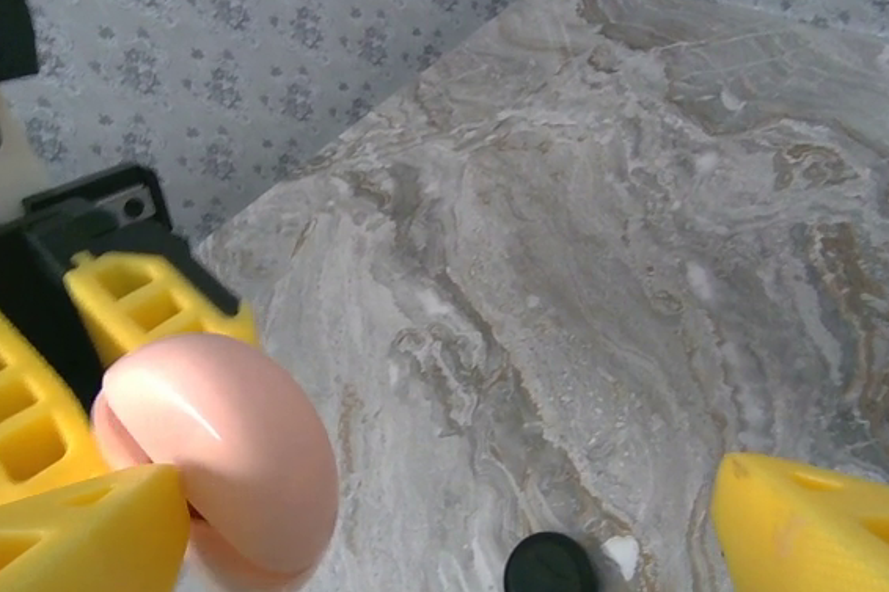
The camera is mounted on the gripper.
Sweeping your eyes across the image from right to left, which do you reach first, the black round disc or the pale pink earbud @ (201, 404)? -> The black round disc.
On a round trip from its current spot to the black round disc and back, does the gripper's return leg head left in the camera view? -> Yes.
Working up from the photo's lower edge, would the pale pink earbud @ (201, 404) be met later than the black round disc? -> Yes.
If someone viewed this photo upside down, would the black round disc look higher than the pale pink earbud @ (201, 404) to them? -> Yes.
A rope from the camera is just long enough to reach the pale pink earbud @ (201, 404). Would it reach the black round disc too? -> No.
